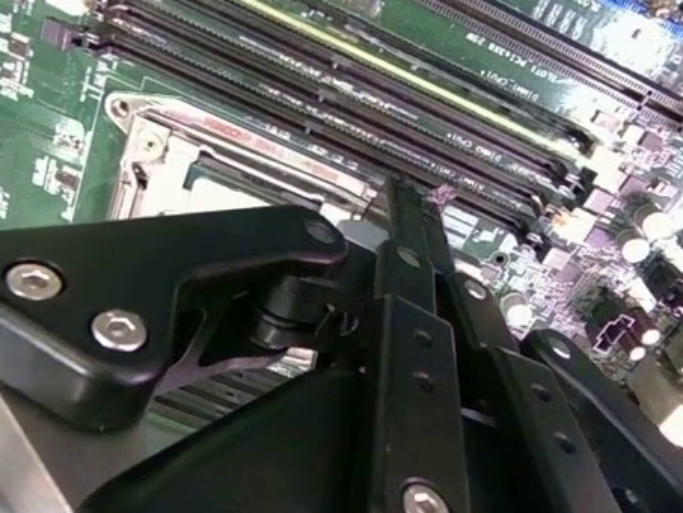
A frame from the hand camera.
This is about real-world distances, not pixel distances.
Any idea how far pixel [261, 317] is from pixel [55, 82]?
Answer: Somewhere around 0.117 m.
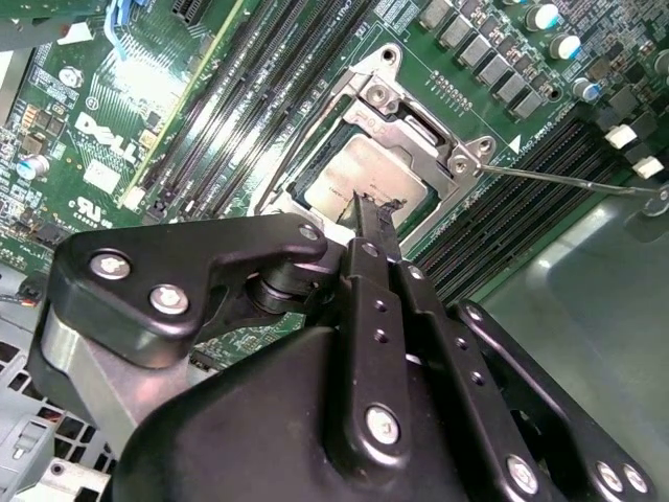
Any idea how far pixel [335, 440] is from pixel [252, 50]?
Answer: Somewhere around 0.141 m.
